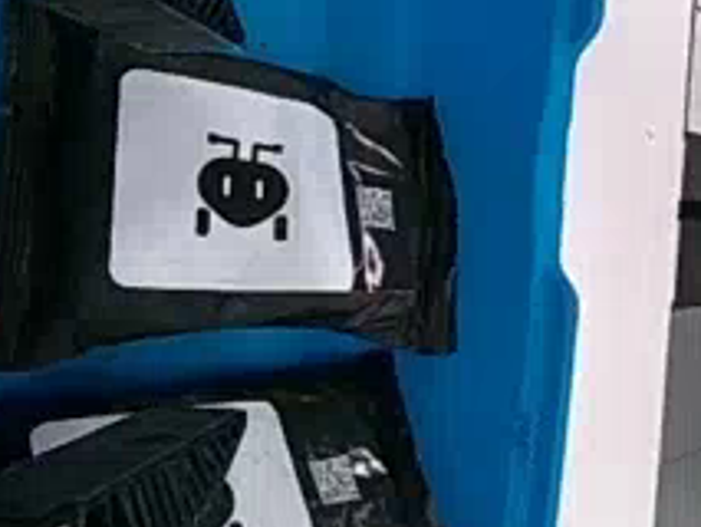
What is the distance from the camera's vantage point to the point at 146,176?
0.600ft

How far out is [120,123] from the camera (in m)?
0.179

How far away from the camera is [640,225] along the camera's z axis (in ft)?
1.201

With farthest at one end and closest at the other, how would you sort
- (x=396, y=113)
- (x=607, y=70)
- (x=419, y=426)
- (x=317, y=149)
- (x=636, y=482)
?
(x=636, y=482), (x=607, y=70), (x=419, y=426), (x=396, y=113), (x=317, y=149)

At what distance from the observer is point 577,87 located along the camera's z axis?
328 mm

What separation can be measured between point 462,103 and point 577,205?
0.118 metres

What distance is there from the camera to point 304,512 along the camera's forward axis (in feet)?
0.693

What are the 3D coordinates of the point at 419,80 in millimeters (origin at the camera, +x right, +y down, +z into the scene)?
(26, -67, 259)

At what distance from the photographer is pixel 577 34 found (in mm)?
222

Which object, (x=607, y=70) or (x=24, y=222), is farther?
(x=607, y=70)

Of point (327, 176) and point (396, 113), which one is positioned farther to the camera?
point (396, 113)

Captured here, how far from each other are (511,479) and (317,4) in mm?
173

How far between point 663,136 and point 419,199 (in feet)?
0.677

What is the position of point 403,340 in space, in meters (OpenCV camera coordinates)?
(0.018, 0.025, 0.236)

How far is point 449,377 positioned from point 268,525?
8.1 cm

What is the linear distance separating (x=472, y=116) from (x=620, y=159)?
0.144 m

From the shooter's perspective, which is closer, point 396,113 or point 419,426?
point 396,113

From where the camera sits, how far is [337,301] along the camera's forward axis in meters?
0.213

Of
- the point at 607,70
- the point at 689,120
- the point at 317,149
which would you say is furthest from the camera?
the point at 689,120

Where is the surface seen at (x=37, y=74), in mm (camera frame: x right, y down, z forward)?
(-70, -44, 179)

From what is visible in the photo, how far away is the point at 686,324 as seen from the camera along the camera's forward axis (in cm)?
176.1

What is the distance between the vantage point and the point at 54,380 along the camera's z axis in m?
0.220

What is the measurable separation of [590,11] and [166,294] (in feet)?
0.505
